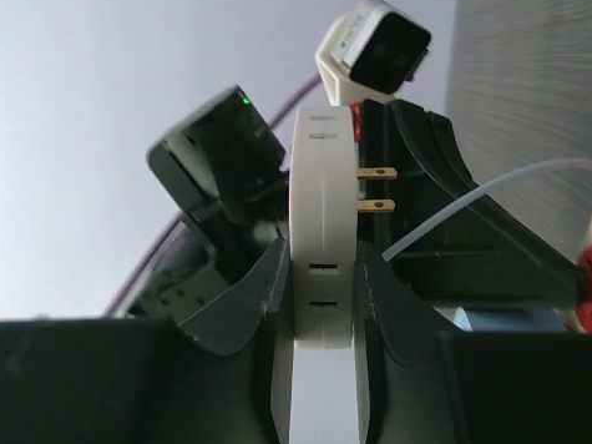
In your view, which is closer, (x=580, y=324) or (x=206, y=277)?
(x=580, y=324)

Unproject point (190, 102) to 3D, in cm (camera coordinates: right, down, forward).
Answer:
(-14.8, -16.8, 69.0)

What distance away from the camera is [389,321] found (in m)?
0.083

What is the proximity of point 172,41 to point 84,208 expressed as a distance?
11.33 inches

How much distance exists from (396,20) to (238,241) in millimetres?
156

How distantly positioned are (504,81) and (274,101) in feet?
1.190

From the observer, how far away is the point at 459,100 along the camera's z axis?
527 mm

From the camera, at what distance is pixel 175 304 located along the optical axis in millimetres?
317

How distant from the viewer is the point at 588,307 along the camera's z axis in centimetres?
18.1

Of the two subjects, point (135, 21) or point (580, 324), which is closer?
point (580, 324)

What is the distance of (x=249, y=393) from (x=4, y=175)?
0.830 m

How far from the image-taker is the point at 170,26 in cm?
66.2

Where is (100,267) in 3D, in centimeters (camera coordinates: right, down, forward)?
(-30.5, 7.0, 79.3)

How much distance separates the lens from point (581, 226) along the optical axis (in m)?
0.250

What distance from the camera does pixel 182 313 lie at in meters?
0.318

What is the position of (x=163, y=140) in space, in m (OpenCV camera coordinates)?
(-0.075, -0.047, 0.283)

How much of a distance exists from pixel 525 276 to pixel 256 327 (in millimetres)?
141

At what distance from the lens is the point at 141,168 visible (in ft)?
2.391

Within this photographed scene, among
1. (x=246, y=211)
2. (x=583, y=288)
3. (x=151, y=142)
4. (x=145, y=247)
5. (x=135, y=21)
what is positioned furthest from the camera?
(x=145, y=247)

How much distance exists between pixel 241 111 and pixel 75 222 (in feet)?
1.928

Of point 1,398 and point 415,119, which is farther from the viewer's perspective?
point 415,119

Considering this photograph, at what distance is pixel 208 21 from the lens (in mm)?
654

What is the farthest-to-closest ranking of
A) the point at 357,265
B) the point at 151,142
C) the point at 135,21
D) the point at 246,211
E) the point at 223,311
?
the point at 151,142 > the point at 135,21 > the point at 246,211 > the point at 357,265 > the point at 223,311
